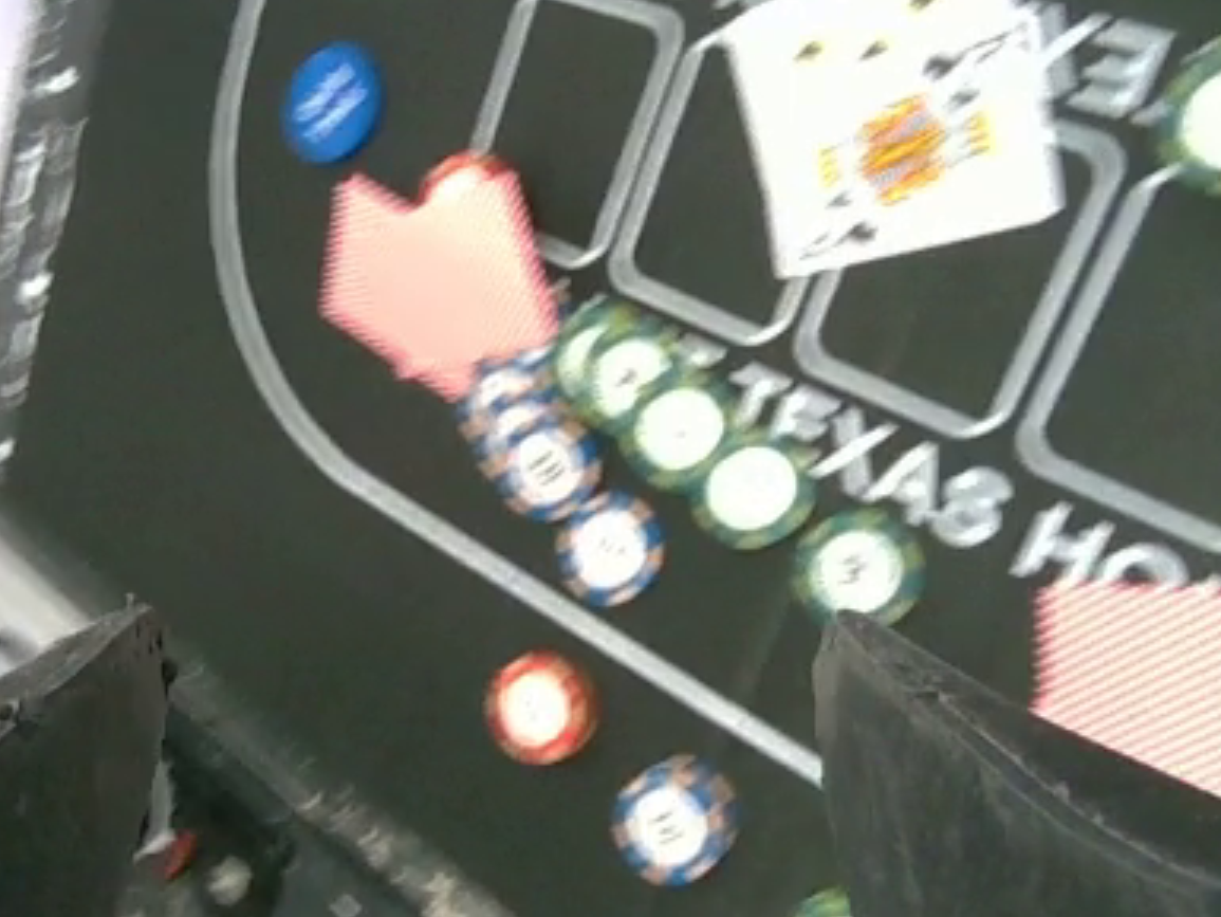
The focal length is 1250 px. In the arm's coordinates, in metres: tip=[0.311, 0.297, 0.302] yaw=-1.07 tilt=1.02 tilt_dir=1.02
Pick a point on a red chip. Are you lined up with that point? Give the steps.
Red chip: at (540, 699)
Where the gripper would land, going straight down: (1084, 522)
Gap right in the image: about -0.189 m
Gap up in the image: about -0.075 m
Image right, in the arm's axes = (cos(yaw), sin(yaw)) = (cos(-1.07), sin(-1.07)) = (0.480, -0.877)
Image up, in the arm's axes = (-sin(yaw), cos(yaw)) = (0.877, 0.480)
Move = gap right * image right + gap up * image up = -0.189 * (0.480, -0.877) + (-0.075) * (0.877, 0.480) = (-0.156, 0.130) m
Target = tip + move = (0.311, 0.297) + (-0.156, 0.130) = (0.155, 0.427) m
Distance to move = sqrt((-0.156)^2 + 0.130^2) = 0.203 m
Lined up (within 0.02 m)? 0.203 >= 0.02, so no
